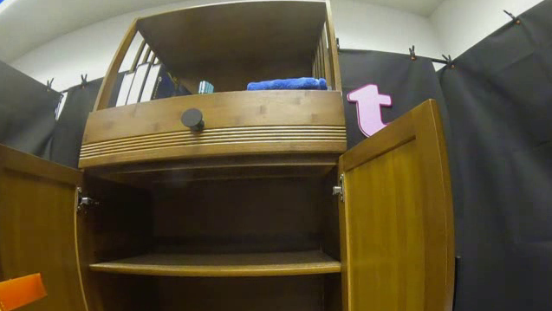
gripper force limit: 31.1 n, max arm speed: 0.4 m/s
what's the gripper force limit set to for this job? 31.1 n
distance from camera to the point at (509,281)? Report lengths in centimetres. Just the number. 65.4
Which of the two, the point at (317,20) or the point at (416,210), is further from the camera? point at (317,20)
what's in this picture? it shows a wooden cabinet with open doors and a bare shelf inside, a drawer above, a folded blue cloth on top of that, and a pink letter t on the dark backdrop to the right.
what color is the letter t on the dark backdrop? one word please pink
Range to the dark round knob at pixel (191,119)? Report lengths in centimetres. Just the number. 49.3
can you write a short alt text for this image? a wooden cabinet with its lower doors open, seen from a low angle in front of dark curtains.
